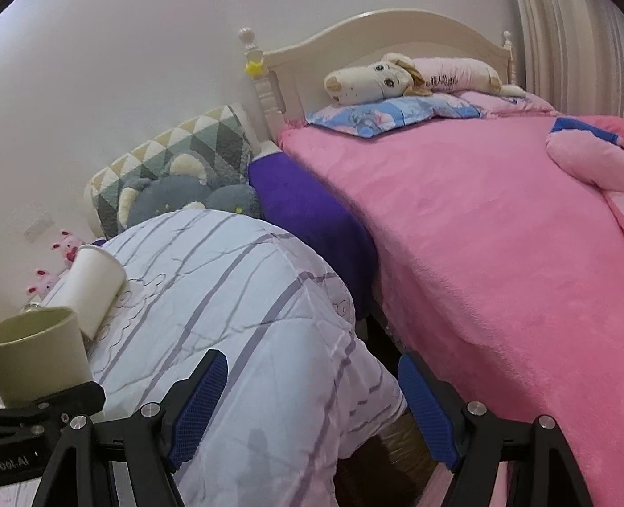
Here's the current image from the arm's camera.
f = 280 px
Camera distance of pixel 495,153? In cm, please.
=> 61.3 centimetres
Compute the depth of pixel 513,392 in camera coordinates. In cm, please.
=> 24.0 centimetres
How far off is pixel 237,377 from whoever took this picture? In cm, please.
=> 14.8 centimetres
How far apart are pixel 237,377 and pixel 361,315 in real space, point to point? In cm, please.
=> 53.4 centimetres
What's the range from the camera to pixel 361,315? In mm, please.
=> 650 millimetres
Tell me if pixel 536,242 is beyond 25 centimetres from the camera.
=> Yes
